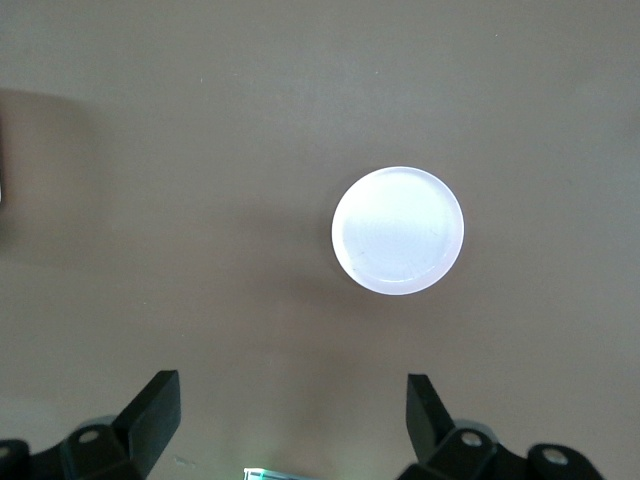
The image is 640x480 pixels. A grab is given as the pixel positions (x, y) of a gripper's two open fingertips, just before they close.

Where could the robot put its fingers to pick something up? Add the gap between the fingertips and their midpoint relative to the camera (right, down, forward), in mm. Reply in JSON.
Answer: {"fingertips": [[433, 208], [458, 191]], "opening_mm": 41, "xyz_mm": [174, -59, 546]}

